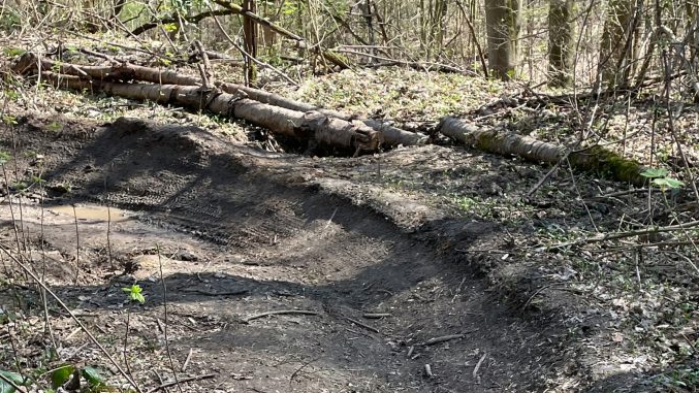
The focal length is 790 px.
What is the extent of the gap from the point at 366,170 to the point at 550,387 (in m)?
4.79

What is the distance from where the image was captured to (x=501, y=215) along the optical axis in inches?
285

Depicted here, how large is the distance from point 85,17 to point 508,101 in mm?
8362

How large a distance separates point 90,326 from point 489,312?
9.47ft

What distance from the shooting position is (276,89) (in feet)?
41.9

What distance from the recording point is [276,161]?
9.76 meters

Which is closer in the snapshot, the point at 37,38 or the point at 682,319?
the point at 682,319

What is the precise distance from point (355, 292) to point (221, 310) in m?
1.21

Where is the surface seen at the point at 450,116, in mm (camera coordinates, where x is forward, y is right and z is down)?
(10394, 1335, -1062)

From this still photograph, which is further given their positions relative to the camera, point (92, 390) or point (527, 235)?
point (527, 235)

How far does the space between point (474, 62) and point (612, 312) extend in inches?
494

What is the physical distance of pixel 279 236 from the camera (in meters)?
8.17

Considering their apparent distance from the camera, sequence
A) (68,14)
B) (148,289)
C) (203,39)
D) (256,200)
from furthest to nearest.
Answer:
1. (203,39)
2. (68,14)
3. (256,200)
4. (148,289)

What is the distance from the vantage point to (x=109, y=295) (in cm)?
626

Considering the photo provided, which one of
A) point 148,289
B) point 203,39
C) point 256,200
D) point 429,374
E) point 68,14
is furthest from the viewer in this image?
point 203,39

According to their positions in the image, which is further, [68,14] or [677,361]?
[68,14]

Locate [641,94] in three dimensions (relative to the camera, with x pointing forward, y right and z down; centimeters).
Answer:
(1050, 390, -136)

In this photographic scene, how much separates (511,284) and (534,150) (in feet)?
10.5

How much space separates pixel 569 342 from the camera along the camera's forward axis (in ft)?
16.4

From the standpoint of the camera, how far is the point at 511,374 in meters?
5.10

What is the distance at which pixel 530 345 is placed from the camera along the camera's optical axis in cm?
523

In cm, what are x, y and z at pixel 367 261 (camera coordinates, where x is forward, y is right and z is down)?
(716, 16, 59)

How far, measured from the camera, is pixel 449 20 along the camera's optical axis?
2037cm
